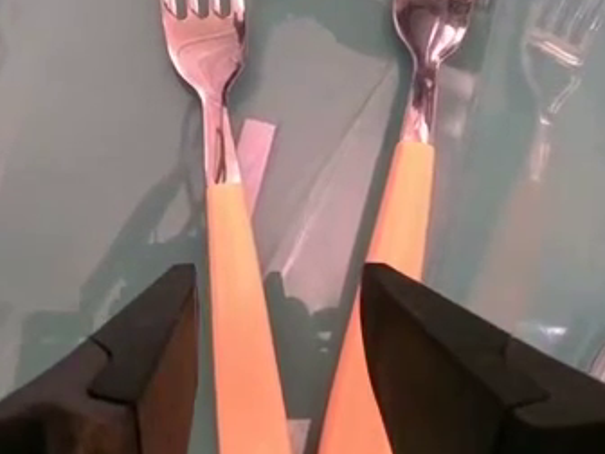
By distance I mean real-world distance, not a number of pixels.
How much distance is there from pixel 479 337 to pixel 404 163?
10.1cm

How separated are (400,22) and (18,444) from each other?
0.170m

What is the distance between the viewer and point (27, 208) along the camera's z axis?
6.23 inches

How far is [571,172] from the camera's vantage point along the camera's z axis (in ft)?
0.631

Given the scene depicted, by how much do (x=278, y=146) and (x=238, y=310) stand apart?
0.051 meters

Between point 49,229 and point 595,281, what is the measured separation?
6.39 inches

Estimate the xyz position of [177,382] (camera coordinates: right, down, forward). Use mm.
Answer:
(-18, 22, 82)

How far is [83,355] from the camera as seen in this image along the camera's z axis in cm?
7.0

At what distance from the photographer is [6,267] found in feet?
0.509

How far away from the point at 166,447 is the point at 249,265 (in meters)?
0.084

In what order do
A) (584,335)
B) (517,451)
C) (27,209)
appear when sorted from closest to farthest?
(517,451) < (27,209) < (584,335)

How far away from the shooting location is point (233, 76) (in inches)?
6.59

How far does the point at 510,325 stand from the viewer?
18.3 centimetres

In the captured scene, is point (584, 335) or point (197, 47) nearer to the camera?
point (197, 47)

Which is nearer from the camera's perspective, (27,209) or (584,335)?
(27,209)

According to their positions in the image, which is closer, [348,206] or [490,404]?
[490,404]

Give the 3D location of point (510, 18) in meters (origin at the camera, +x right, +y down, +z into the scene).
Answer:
(0.065, -0.066, 0.195)

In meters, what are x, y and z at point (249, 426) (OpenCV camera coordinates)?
(-0.014, 0.051, 0.150)

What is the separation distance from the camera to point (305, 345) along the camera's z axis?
16.9 cm

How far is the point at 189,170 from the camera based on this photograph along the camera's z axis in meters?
0.168

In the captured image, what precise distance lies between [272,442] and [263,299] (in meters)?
0.036

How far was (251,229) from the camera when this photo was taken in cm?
16.2

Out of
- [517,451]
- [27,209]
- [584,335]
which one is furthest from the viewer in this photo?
[584,335]
